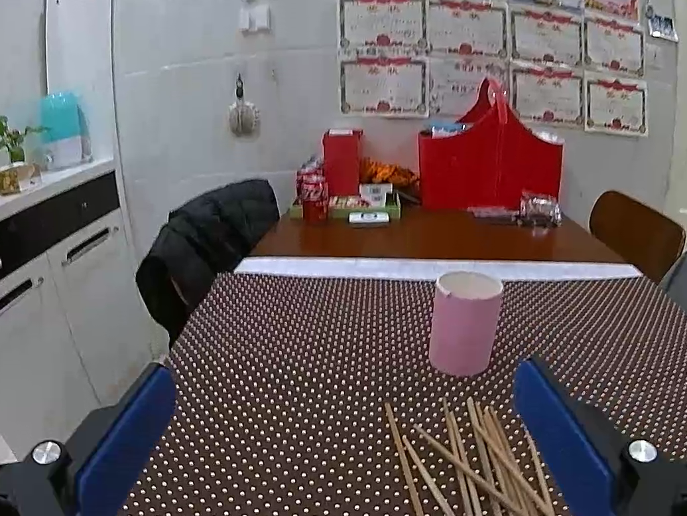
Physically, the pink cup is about 5 inches in length.
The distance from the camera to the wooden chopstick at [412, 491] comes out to 12 inches.
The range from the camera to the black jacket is 33 inches.
